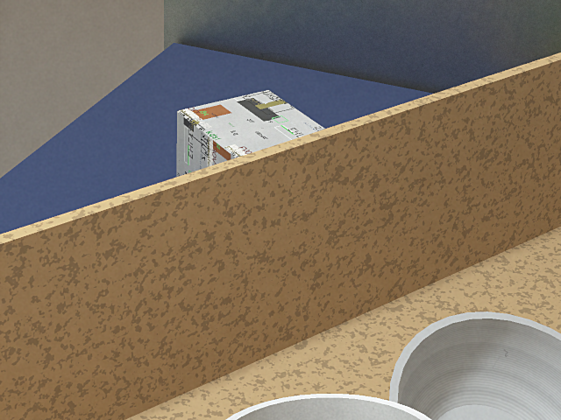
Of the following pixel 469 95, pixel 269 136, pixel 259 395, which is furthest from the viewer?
pixel 269 136

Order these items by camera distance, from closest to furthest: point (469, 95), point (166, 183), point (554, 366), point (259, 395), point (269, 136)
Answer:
point (554, 366) < point (166, 183) < point (259, 395) < point (469, 95) < point (269, 136)

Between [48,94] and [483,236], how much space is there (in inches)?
95.26

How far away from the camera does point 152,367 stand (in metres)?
0.58

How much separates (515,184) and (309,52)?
0.970ft

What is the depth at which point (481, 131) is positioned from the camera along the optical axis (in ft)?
2.19

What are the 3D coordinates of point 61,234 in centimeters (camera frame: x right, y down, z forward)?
(-9.1, 1.0, 51.4)

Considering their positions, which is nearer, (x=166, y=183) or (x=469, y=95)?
(x=166, y=183)

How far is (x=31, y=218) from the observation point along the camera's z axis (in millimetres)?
749

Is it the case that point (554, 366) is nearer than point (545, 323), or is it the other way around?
point (554, 366)

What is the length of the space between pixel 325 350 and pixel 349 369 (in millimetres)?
19

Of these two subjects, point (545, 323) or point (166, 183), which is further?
point (545, 323)

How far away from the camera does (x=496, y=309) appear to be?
2.230ft

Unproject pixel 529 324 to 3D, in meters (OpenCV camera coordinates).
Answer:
(0.091, 0.042, 0.455)

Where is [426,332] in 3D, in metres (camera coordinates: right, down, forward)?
(0.052, 0.044, 0.440)

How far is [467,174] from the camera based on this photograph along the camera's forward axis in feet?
2.22

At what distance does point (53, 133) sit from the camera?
9.311 feet

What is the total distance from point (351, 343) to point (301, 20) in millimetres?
375

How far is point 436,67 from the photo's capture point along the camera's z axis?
3.048 feet

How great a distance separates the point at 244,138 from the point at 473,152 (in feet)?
0.42

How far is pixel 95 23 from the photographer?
3.43 meters

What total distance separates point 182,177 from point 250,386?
122 mm

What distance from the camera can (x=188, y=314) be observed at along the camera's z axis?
22.95 inches
